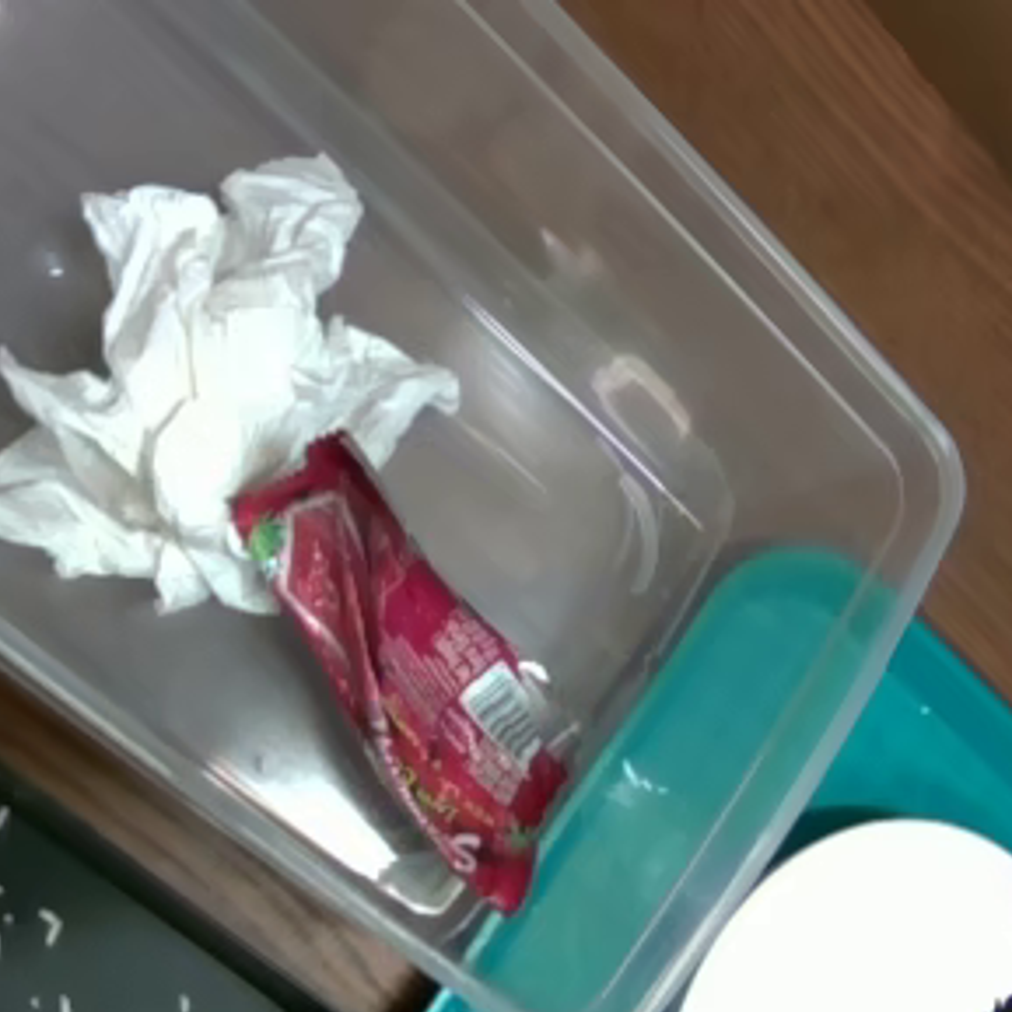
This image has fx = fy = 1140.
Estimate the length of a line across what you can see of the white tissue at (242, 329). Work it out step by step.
True size ≈ 12.3 cm
Edges: (161, 598), (294, 159)
Size in pixels = √((294 − 161)² + (598 − 159)²) = 459 px
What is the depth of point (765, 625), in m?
0.375
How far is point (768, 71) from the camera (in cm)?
41.1
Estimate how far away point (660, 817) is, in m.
0.363
